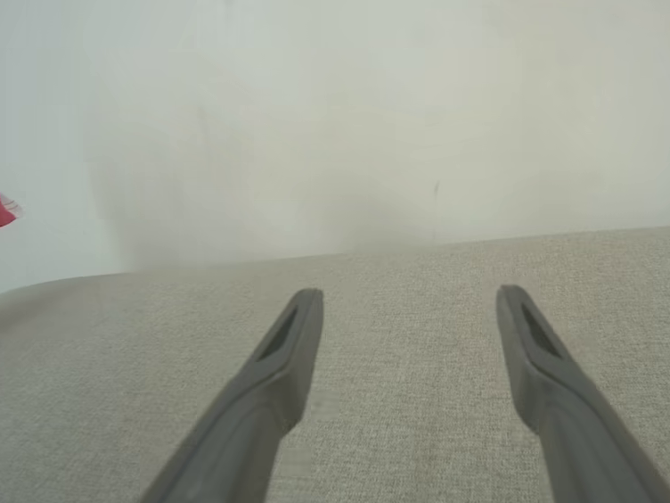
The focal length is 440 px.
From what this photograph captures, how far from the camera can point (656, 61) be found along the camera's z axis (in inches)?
14.98

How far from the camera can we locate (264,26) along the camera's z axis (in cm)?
51.5

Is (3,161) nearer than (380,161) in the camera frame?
No

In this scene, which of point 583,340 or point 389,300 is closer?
point 583,340

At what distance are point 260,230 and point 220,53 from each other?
0.216m

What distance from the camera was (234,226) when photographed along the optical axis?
2.115 feet

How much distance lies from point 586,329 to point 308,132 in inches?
16.28

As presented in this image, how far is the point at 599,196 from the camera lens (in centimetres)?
44.9

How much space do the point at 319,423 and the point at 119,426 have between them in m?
0.120

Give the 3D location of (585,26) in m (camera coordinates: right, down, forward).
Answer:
(0.241, -0.221, 0.395)

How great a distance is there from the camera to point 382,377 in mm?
230

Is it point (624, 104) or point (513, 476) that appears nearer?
point (513, 476)

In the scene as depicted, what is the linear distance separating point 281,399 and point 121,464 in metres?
0.194

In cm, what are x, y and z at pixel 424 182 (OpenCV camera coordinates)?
(10.8, -8.4, 52.0)

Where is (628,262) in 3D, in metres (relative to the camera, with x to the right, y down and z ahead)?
(0.201, 0.006, 0.265)

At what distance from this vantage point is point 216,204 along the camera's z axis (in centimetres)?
64.1

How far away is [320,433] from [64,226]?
0.693 meters

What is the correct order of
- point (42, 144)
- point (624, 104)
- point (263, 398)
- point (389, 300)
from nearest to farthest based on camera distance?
point (263, 398), point (389, 300), point (624, 104), point (42, 144)

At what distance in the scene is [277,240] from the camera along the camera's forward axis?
24.79 inches

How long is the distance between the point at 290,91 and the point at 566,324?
0.422m

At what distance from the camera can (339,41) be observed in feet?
1.612

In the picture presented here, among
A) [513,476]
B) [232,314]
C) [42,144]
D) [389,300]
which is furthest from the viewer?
[42,144]

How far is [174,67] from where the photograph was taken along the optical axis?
1.890ft
